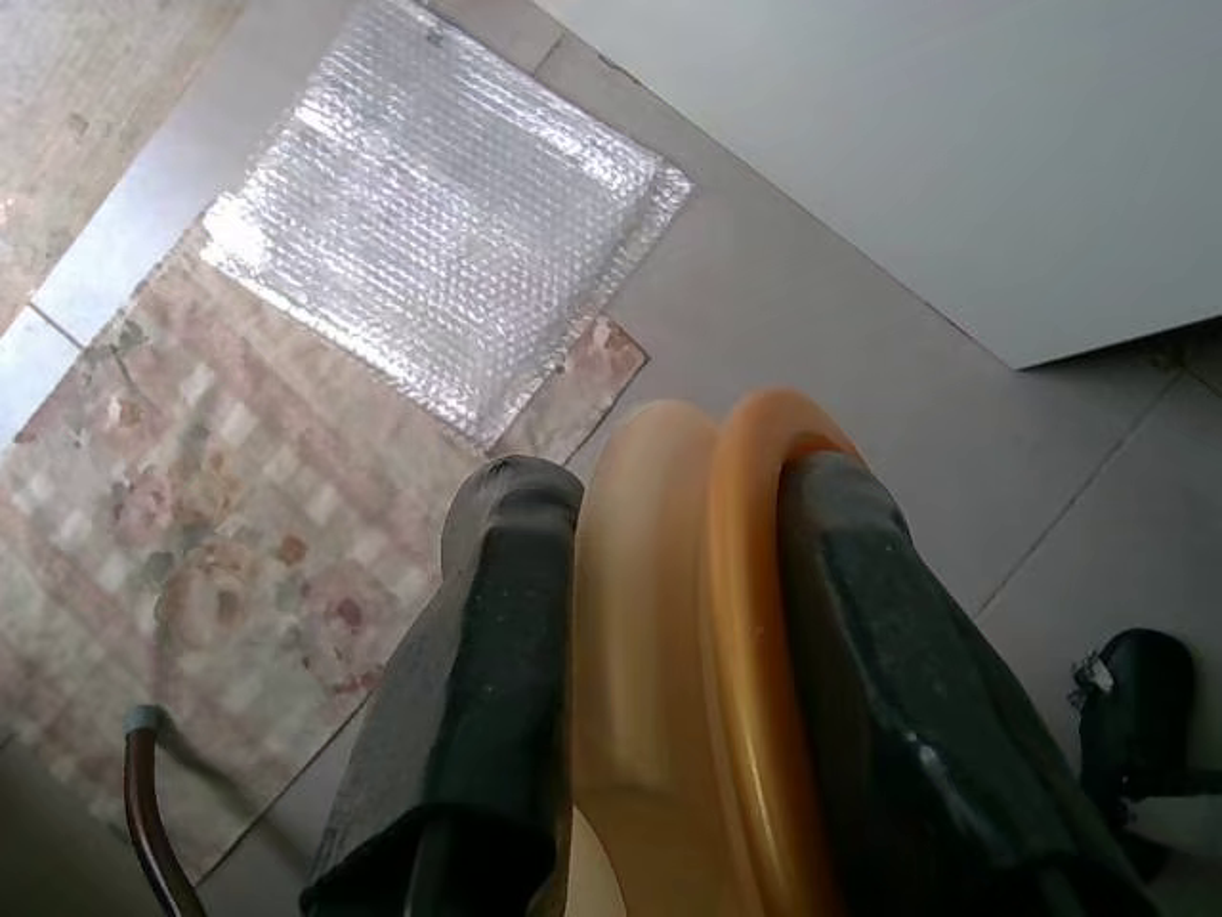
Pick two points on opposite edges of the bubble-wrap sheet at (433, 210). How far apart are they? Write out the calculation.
Physical size ~ 31.3 cm
Edge pixels: (291, 114), (579, 309)
Size in the image = sqrt((579 - 291)**2 + (309 - 114)**2) = 348 px
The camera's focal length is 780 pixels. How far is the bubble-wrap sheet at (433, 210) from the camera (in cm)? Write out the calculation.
Depth = focal length * physical size / size in the image = 780 * 31.3 / 348 = 70.2 cm
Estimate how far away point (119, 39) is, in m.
0.755
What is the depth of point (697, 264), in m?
0.656
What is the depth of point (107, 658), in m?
0.707
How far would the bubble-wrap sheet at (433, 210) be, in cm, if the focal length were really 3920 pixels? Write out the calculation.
Depth = focal length * physical size / size in the image = 3920 * 31.3 / 348 = 352.6 cm
